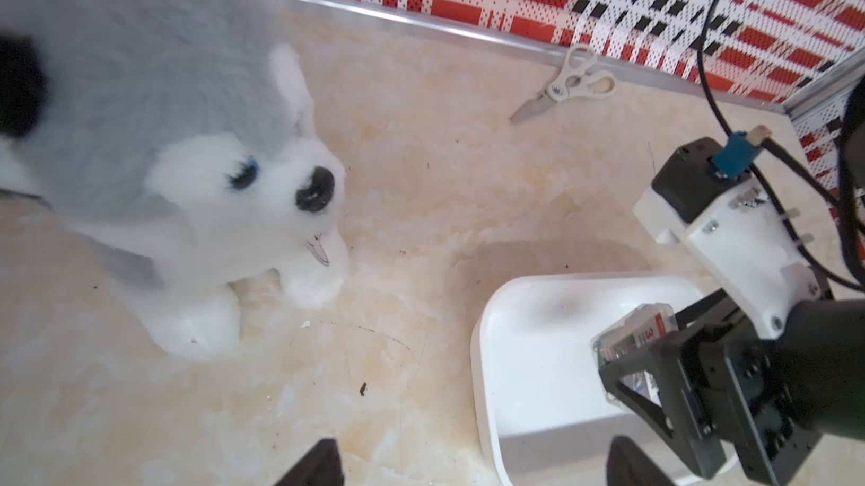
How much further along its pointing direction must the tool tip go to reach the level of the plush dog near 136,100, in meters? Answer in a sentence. The along-axis distance from the fingertips to the plush dog near 136,100 works out to 0.050 m.
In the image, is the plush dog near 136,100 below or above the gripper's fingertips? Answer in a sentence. In the image, the plush dog near 136,100 is above the gripper's fingertips.
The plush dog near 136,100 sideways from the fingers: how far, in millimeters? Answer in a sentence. Measured sideways from the fingers, the position of the plush dog near 136,100 is 98 mm to the left.
